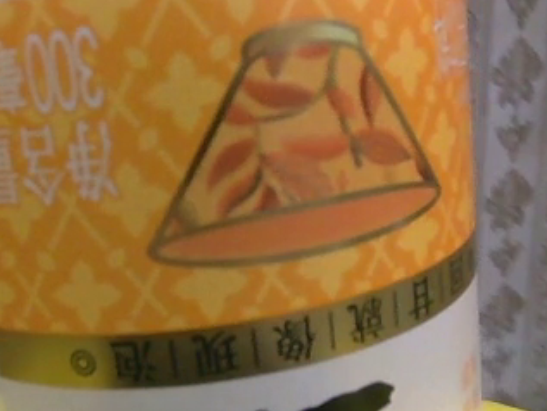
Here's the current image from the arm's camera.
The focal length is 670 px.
1. Depth to the point at <240, 372>, please.
a. 31 millimeters
b. 142 millimeters
c. 51 millimeters
d. 85 millimeters
c.
2. What is the direct line distance between the point at <468, 330> and the point at <240, 372>?
a. 8 millimeters
b. 5 millimeters
c. 14 millimeters
d. 24 millimeters
d.
3. In this picture, how far from the camera is the point at <468, 330>?
a. 17 millimeters
b. 64 millimeters
c. 33 millimeters
d. 9 millimeters
b.
4. Can you tell how far the point at <528, 346> is from the camera?
a. 817 millimeters
b. 1202 millimeters
a.
5. Is the point at <518, 158> nearer the camera than the point at <12, 370> is?
a. No
b. Yes
a.
